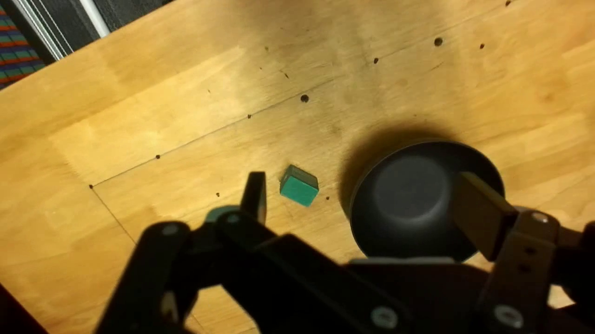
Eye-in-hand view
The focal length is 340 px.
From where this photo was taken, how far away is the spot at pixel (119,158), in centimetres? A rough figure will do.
47 cm
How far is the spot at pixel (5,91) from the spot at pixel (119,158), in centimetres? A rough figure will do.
16 cm
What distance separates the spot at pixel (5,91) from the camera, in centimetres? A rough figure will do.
44 cm
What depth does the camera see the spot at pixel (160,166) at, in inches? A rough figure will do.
19 in
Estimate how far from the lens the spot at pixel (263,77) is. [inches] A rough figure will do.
17 in
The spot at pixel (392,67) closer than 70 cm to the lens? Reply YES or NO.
YES
